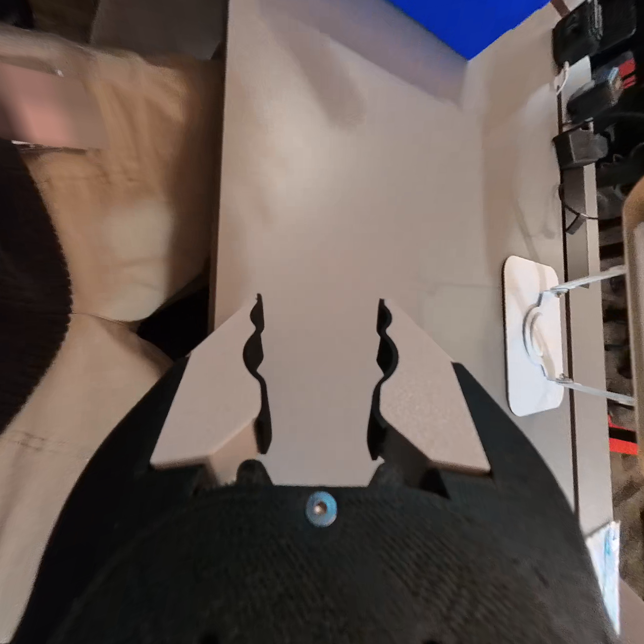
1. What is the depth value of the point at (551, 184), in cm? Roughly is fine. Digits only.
47
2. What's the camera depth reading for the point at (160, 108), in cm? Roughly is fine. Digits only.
24
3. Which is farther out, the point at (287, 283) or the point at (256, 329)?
point at (287, 283)
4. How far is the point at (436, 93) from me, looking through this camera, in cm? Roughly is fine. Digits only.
33
